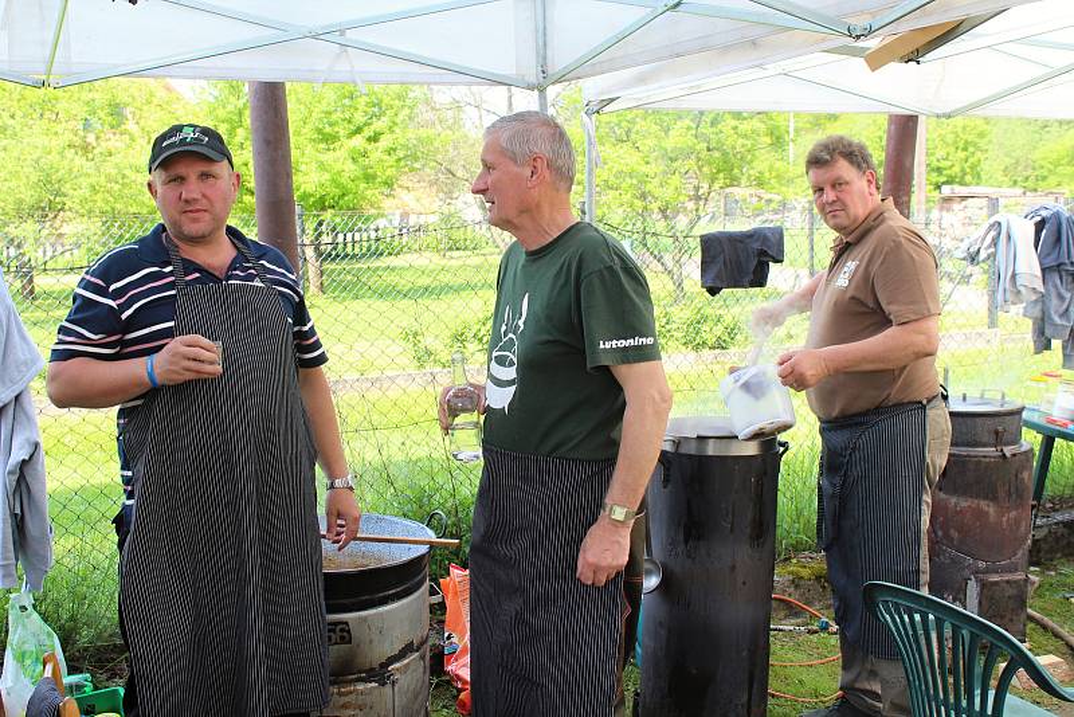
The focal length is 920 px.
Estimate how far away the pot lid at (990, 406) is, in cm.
455.5
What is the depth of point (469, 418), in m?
3.02
